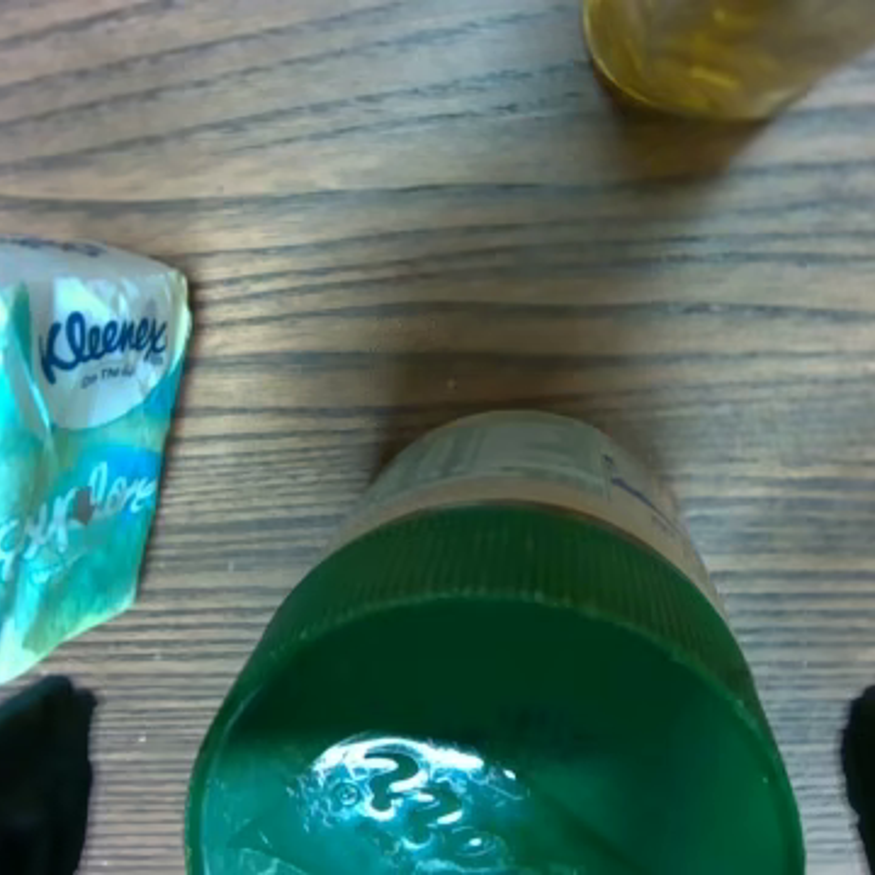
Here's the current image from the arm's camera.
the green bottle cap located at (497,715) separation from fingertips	20 mm
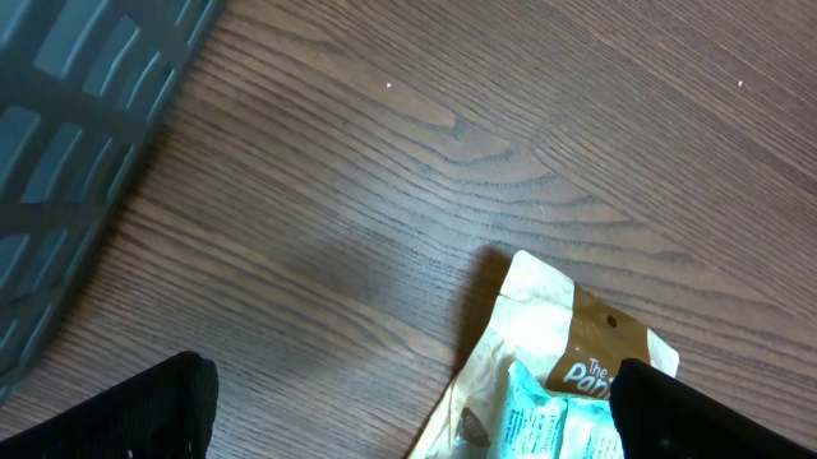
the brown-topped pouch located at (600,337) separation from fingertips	174 mm
